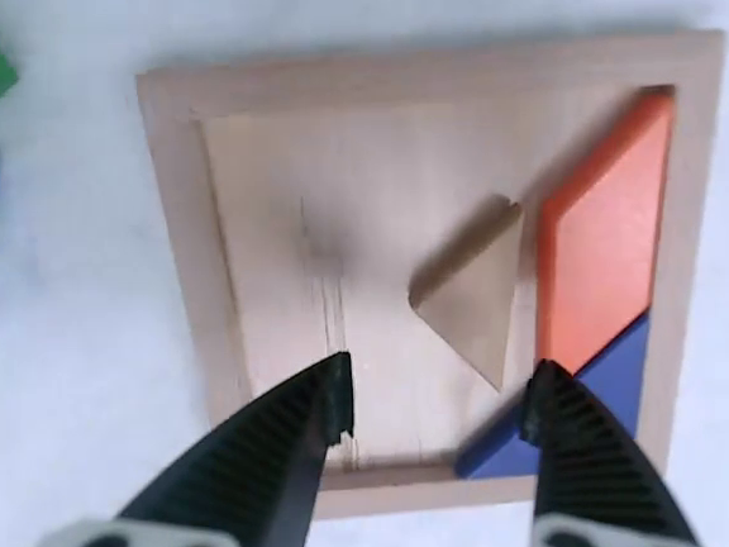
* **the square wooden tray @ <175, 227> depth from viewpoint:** 14 centimetres
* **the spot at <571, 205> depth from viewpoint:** 14 centimetres
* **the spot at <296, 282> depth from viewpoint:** 14 centimetres
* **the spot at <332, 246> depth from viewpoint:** 14 centimetres
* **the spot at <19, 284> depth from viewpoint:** 14 centimetres
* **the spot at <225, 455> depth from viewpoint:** 9 centimetres
